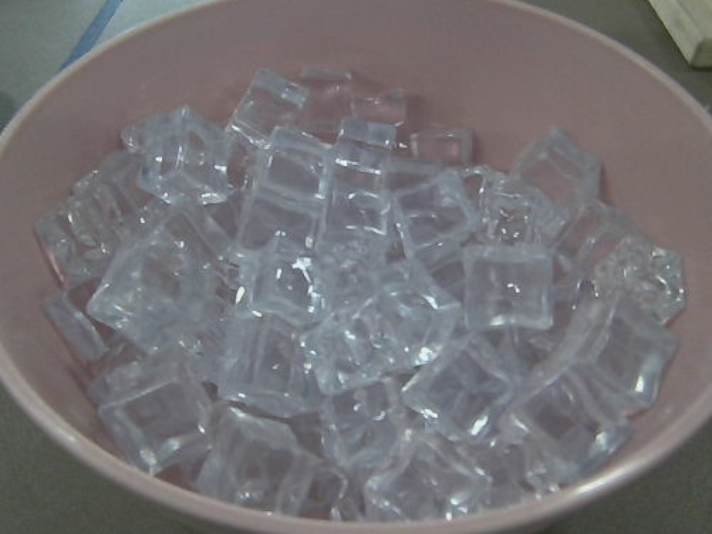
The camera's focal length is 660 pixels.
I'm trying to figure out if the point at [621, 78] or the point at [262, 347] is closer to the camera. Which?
The point at [262, 347]
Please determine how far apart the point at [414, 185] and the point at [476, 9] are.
6.7 cm
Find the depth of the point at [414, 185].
22.4 cm
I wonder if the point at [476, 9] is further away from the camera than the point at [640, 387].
Yes
